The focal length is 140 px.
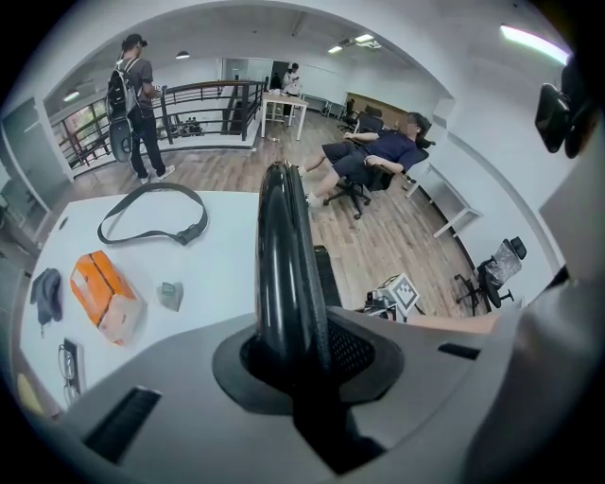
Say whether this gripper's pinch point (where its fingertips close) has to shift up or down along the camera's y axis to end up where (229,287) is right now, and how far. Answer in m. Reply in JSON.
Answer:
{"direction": "down", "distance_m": 0.033}

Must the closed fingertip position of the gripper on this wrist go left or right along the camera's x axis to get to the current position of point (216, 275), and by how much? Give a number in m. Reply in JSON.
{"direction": "left", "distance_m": 0.164}

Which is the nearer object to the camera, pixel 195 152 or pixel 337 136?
pixel 195 152

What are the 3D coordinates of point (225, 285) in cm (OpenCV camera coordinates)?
(-13.6, 8.3, 22.4)

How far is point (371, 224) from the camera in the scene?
61.52 inches

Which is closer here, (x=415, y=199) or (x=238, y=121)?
(x=238, y=121)

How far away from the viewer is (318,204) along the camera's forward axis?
153.2 cm

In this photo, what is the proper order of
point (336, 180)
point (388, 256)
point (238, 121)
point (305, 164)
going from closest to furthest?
1. point (336, 180)
2. point (388, 256)
3. point (305, 164)
4. point (238, 121)

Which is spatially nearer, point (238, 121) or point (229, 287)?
point (229, 287)

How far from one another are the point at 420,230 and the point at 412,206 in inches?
22.75

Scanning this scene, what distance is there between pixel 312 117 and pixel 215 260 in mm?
5943

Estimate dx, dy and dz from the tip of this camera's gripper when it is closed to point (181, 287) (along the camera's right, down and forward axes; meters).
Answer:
(-0.220, 0.033, 0.088)

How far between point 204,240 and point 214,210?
0.08m

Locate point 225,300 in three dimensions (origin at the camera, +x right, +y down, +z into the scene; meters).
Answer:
(-0.132, 0.105, 0.214)

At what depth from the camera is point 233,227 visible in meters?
0.28

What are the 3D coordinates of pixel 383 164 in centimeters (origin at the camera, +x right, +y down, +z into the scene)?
(66.2, -61.7, 101.0)

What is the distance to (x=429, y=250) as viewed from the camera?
1.58 m

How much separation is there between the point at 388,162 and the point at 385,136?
42.0cm

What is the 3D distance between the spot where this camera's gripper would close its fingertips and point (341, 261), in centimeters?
115.1

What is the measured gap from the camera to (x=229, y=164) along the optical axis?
5.361 feet

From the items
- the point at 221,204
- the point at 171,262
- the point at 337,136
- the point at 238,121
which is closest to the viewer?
the point at 171,262

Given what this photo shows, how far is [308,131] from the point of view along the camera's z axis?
3.01 m

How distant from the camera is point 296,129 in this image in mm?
2975

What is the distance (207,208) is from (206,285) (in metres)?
0.17

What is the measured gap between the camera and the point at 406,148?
40.51 inches

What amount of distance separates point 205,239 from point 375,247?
1.48 m

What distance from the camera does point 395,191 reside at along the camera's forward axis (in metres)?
2.24
